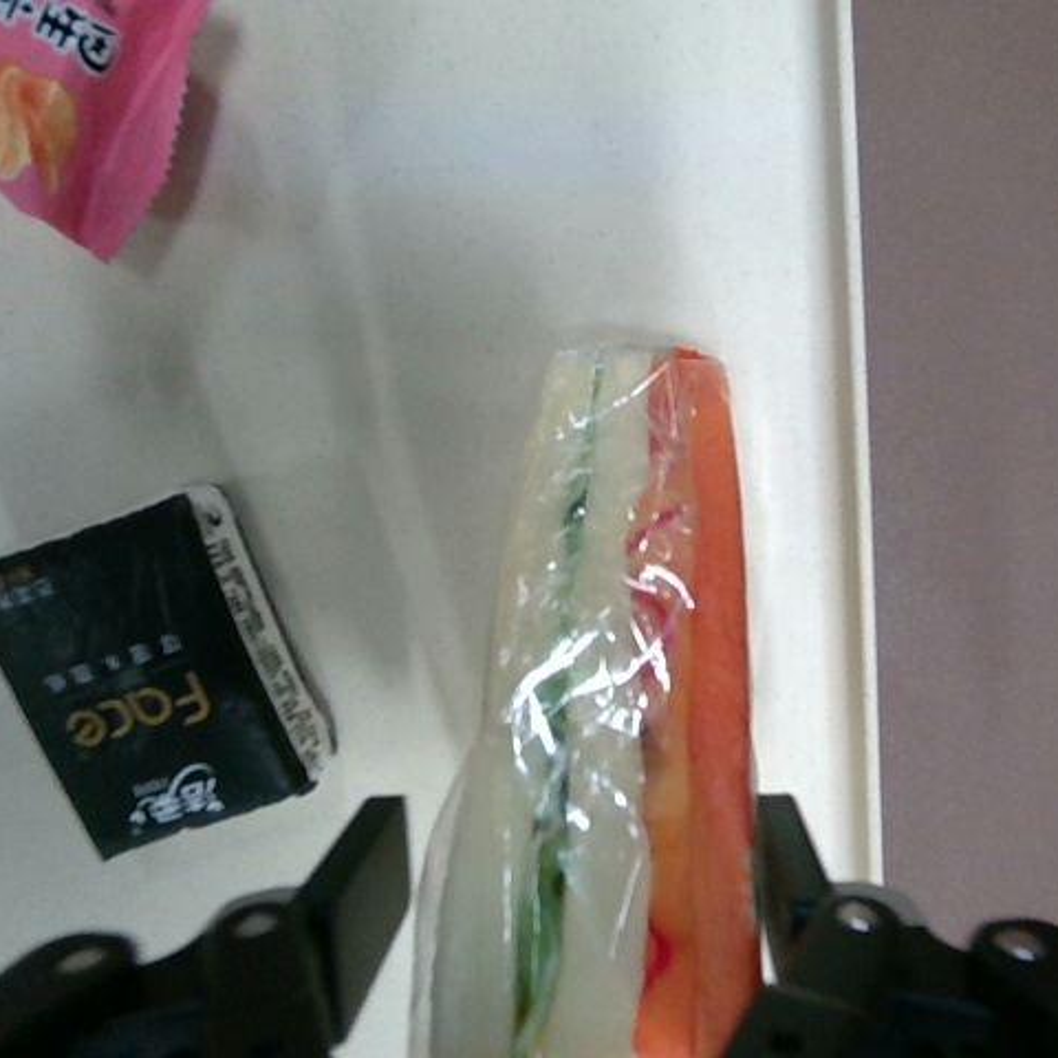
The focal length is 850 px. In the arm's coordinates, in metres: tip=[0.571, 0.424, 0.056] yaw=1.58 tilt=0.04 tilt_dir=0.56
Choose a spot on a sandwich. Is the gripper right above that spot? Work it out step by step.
Sandwich: at (609, 730)
Spot straight below the gripper: (586, 821)
Error right in the picture ≈ 0.004 m
Error up in the picture ≈ 0.023 m
Picture right, in the arm's axes = (cos(yaw), sin(yaw)) = (cos(1.58), sin(1.58)) = (-0.009, 1.000)
Picture up, in the arm's axes = (-sin(yaw), cos(yaw)) = (-1.000, -0.009)
Move = error right · picture right + error up · picture up = 0.004 · (-0.009, 1.000) + 0.023 · (-1.000, -0.009) = (-0.023, 0.004) m
New position = tip + move = (0.571, 0.424) + (-0.023, 0.004) = (0.548, 0.428) m
Length of the move = √((-0.023)² + 0.004²) = 0.023 m
Lined up (within 0.02 m)? 0.023 ≥ 0.02, so no
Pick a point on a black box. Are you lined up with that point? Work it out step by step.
Black box: at (146, 702)
Spot straight below the gripper: (586, 821)
Error right in the picture ≈ -0.096 m
Error up in the picture ≈ 0.014 m
Picture right, in the arm's axes = (cos(yaw), sin(yaw)) = (cos(1.58), sin(1.58)) = (-0.009, 1.000)
Picture up, in the arm's axes = (-sin(yaw), cos(yaw)) = (-1.000, -0.009)
Move = error right · picture right + error up · picture up = -0.096 · (-0.009, 1.000) + 0.014 · (-1.000, -0.009) = (-0.013, -0.096) m
New position = tip + move = (0.571, 0.424) + (-0.013, -0.096) = (0.558, 0.328) m
Length of the move = √((-0.013)² + (-0.096)²) = 0.097 m
Lined up (within 0.02 m)? 0.097 ≥ 0.02, so no
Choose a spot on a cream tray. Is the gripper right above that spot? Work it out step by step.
Cream tray: at (430, 331)
Spot straight below the gripper: (586, 821)
Error right in the picture ≈ -0.037 m
Error up in the picture ≈ 0.092 m
Picture right, in the arm's axes = (cos(yaw), sin(yaw)) = (cos(1.58), sin(1.58)) = (-0.009, 1.000)
Picture up, in the arm's axes = (-sin(yaw), cos(yaw)) = (-1.000, -0.009)
Move = error right · picture right + error up · picture up = -0.037 · (-0.009, 1.000) + 0.092 · (-1.000, -0.009) = (-0.092, -0.038) m
New position = tip + move = (0.571, 0.424) + (-0.092, -0.038) = (0.479, 0.386) m
Length of the move = √((-0.092)² + (-0.038)²) = 0.100 m
Lined up (within 0.02 m)? 0.100 ≥ 0.02, so no
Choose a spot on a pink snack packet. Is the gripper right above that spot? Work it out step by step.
Pink snack packet: at (82, 87)
Spot straight below the gripper: (586, 821)
Error right in the picture ≈ -0.093 m
Error up in the picture ≈ 0.136 m
Picture right, in the arm's axes = (cos(yaw), sin(yaw)) = (cos(1.58), sin(1.58)) = (-0.009, 1.000)
Picture up, in the arm's axes = (-sin(yaw), cos(yaw)) = (-1.000, -0.009)
Move = error right · picture right + error up · picture up = -0.093 · (-0.009, 1.000) + 0.136 · (-1.000, -0.009) = (-0.135, -0.094) m
New position = tip + move = (0.571, 0.424) + (-0.135, -0.094) = (0.436, 0.330) m
Length of the move = √((-0.135)² + (-0.094)²) = 0.165 m
Lined up (within 0.02 m)? 0.165 ≥ 0.02, so no
